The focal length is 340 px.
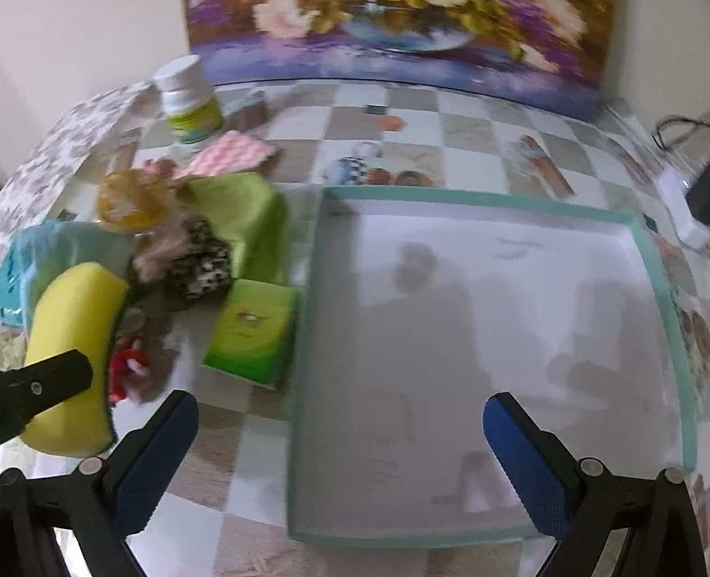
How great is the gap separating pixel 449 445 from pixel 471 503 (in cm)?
4.0

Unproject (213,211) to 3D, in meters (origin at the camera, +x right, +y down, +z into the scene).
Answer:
(-0.101, -0.056, 0.226)

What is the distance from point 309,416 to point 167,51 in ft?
2.09

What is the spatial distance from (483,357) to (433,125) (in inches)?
10.06

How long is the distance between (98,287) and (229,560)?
17.1 centimetres

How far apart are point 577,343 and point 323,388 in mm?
185

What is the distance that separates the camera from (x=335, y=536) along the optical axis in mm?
156

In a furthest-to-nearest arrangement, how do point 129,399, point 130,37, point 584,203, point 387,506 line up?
point 130,37, point 584,203, point 129,399, point 387,506

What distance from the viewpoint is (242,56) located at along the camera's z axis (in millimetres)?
382

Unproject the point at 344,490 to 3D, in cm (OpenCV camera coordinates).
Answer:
(-0.5, 11.6, 17.3)

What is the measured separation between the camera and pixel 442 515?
6.42 inches

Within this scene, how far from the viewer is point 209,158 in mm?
302

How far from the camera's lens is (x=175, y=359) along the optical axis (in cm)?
21.6

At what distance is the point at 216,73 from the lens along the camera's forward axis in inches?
15.81

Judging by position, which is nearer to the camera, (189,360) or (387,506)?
(387,506)

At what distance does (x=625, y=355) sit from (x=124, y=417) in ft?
1.25

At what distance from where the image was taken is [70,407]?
3.88 inches

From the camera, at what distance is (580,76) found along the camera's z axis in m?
0.33

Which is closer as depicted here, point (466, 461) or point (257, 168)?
point (466, 461)

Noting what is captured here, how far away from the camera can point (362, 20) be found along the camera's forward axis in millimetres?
336

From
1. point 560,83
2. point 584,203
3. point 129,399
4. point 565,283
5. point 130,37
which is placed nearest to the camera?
point 129,399

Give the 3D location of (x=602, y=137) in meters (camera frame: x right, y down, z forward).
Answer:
(0.346, -0.209, 0.350)
